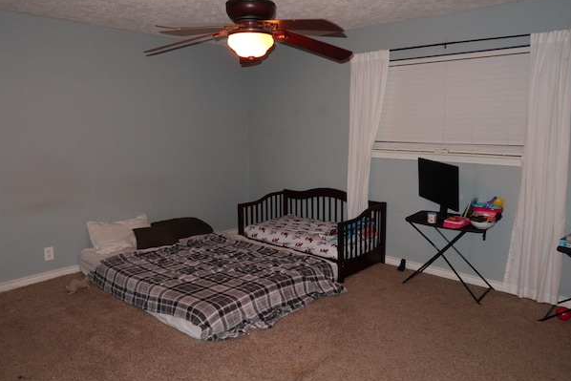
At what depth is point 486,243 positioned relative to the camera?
12.6ft

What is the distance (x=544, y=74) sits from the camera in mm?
3321

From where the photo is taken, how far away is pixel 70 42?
161 inches

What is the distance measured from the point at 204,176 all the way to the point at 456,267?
301 centimetres

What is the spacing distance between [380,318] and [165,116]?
3.14 meters

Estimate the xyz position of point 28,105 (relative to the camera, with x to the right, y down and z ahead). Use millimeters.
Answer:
(-2273, -751, 3873)

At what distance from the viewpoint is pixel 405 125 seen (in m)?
4.28

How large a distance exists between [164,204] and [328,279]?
7.22 ft

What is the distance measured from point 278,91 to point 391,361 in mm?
3506

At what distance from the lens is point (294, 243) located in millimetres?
4272

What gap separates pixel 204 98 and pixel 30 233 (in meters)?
2.36

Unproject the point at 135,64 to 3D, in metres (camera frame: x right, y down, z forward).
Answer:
(-1.56, -1.31, 4.56)

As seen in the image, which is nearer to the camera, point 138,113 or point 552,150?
point 552,150

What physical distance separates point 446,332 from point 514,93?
6.65ft

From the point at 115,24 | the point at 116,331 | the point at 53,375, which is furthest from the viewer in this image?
the point at 115,24

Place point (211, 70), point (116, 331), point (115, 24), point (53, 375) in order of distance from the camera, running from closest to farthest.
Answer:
1. point (53, 375)
2. point (116, 331)
3. point (115, 24)
4. point (211, 70)

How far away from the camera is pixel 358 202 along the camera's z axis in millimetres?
4496

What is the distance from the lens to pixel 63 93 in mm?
4081

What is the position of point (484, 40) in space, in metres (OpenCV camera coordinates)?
(1.68, -1.26, 3.68)

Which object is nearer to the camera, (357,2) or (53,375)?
(53,375)

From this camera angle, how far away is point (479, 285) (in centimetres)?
390

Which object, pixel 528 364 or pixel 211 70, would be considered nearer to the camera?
pixel 528 364

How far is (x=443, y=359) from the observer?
2.74 meters
